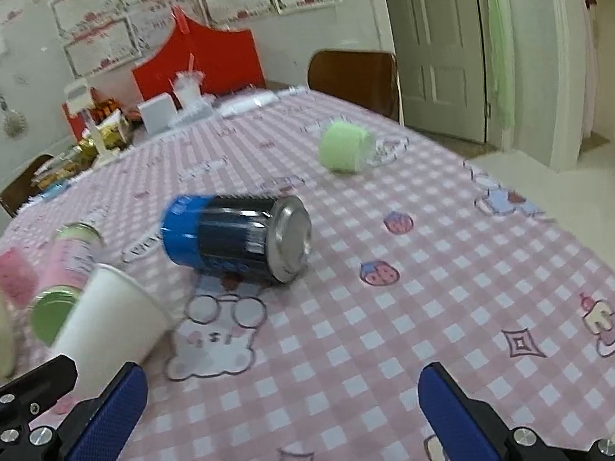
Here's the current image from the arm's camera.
Operator: A graduated filter darkens the photo progressively toward its top edge. Which of the paper cup located at (116, 325) or the can located at (250, 236) gets darkened more?
Robot: The can
Operator: If someone who confuses left with right were asked to point at the object on the right here, which would they point at, the pink cup located at (11, 273) or the can located at (250, 236)?
Robot: The pink cup
Operator: If one sentence says the paper cup located at (116, 325) is not left of centre and another says the paper cup located at (116, 325) is not right of centre, which sentence is wrong, the second or the first?
Robot: The first
Operator: If the can located at (250, 236) were spun around to face directly away from the pink cup located at (11, 273), which side of the picture would it be facing, left or right?
Robot: Right
